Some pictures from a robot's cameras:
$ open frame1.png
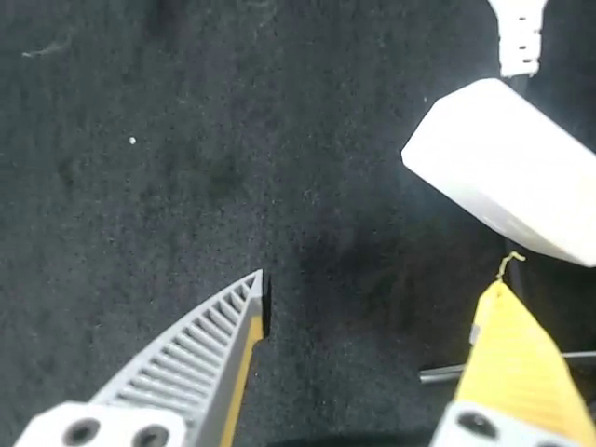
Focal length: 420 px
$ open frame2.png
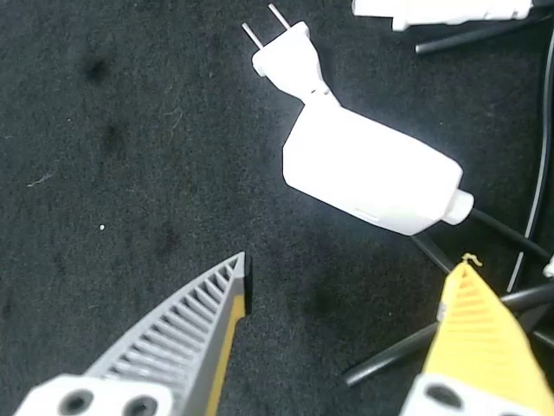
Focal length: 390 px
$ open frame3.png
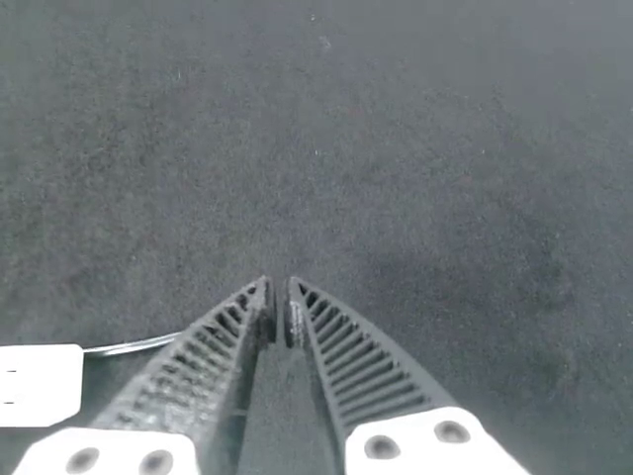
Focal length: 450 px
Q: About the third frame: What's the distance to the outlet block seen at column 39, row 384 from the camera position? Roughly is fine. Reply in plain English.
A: Roughly 0.17 m.
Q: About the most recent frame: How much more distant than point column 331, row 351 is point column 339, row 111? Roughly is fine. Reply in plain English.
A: Looks like 0.16 m.
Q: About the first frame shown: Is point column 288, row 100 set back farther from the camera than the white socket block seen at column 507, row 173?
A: yes
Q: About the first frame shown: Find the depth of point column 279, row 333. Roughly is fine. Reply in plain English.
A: Looks like 0.14 m.
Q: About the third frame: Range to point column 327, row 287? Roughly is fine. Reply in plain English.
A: Roughly 0.22 m from the viewpoint.
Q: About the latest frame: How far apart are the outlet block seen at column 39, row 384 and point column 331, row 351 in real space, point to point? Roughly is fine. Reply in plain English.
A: About 0.13 m apart.
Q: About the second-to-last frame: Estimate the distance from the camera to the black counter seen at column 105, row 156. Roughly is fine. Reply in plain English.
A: Somewhere near 0.18 m.
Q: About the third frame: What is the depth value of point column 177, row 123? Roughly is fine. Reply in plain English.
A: Roughly 0.26 m.
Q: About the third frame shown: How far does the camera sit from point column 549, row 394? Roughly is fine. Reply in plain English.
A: It's 0.20 m away.
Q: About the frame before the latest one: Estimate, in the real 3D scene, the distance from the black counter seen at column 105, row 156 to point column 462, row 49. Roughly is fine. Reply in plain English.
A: It's about 0.15 m.
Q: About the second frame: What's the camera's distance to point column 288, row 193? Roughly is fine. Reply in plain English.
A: 0.15 m or so.
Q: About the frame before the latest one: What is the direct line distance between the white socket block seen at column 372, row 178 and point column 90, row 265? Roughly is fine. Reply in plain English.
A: 0.13 m
